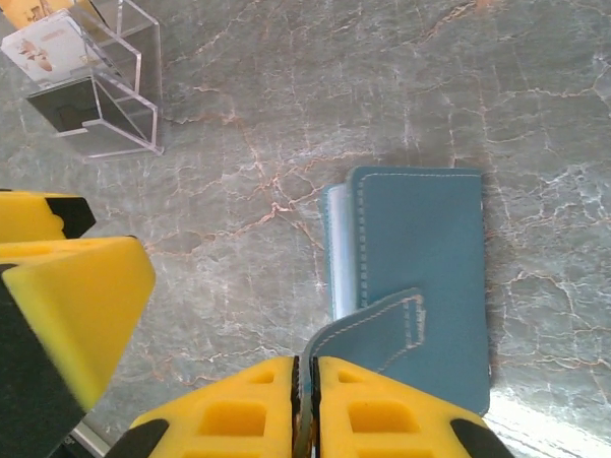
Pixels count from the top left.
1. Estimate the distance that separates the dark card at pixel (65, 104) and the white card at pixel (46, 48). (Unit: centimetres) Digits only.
3.6
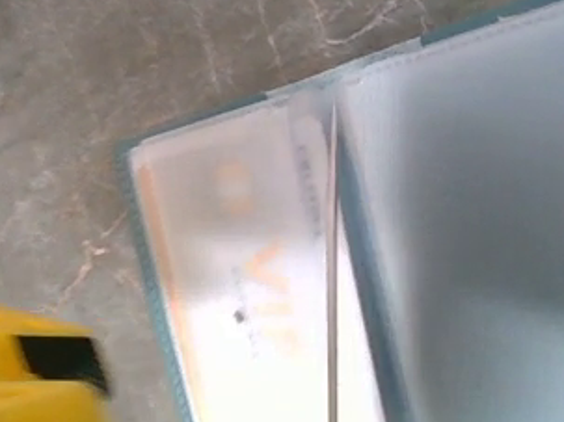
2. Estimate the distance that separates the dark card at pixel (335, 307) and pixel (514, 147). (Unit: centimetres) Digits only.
4.8
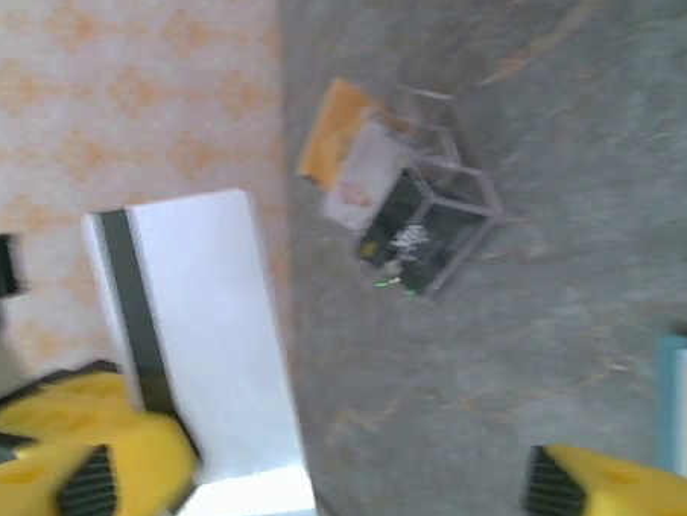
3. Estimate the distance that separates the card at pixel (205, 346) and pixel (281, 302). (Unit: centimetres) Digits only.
59.6
